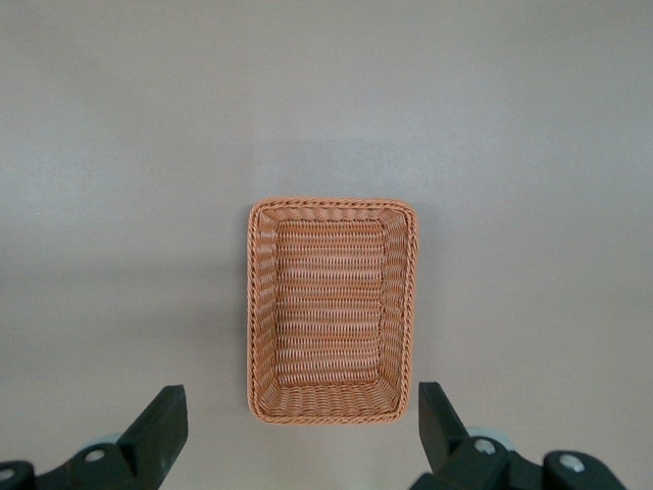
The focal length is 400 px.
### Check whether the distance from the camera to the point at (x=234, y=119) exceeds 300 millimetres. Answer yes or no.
yes

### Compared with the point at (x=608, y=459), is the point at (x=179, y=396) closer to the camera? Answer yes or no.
yes

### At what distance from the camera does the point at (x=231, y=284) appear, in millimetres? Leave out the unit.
628

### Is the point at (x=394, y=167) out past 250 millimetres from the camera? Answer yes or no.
yes

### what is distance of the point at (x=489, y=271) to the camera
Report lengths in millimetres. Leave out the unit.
641

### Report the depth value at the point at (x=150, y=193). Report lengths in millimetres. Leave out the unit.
608

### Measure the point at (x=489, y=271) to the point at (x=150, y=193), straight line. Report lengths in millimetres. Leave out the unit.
552

